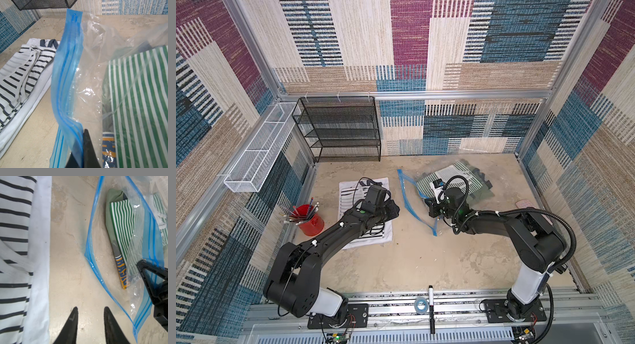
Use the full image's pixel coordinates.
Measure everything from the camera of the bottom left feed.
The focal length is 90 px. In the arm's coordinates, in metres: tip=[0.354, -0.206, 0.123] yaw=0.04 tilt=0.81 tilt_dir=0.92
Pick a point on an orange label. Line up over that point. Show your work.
Orange label: pixel (121, 275)
Going straight down, the gripper lands at: (61, 291)
Error right in the picture ≈ 0.157 m
Error up in the picture ≈ 0.026 m
Picture right, in the arm's axes = (cos(yaw), sin(yaw)) = (cos(0.04), sin(0.04)) = (0.999, 0.040)
Picture up, in the arm's axes = (-sin(yaw), cos(yaw)) = (-0.040, 0.999)
Move = error right · picture right + error up · picture up = 0.157 · (0.999, 0.040) + 0.026 · (-0.040, 0.999) = (0.156, 0.032) m
Target = tip + move = (0.354, -0.206) + (0.156, 0.032) = (0.510, -0.174) m
Length of the move = √(0.156² + 0.032²) = 0.159 m
Lined up to begin with (within 0.02 m)? 0.159 ≥ 0.02, so no
